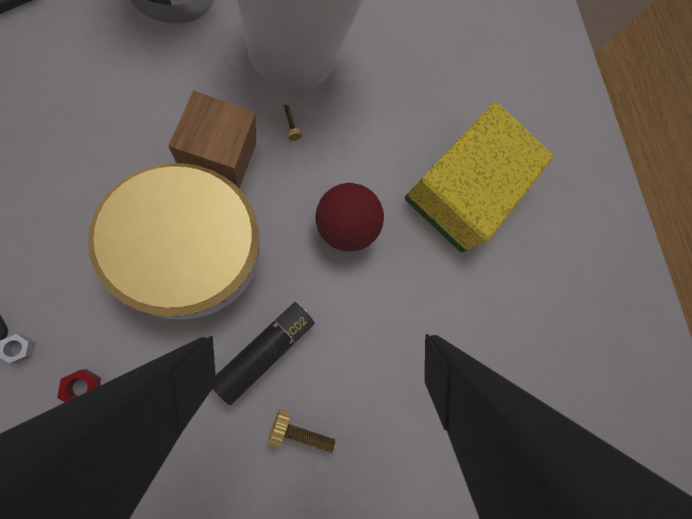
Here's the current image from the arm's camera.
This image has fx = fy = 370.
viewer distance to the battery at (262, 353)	20.9 centimetres
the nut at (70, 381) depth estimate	19.6 centimetres
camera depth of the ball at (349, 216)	21.3 centimetres
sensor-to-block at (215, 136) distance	21.3 centimetres
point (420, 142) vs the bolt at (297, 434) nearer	The bolt at (297, 434)
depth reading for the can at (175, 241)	19.6 centimetres
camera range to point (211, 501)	20.4 centimetres
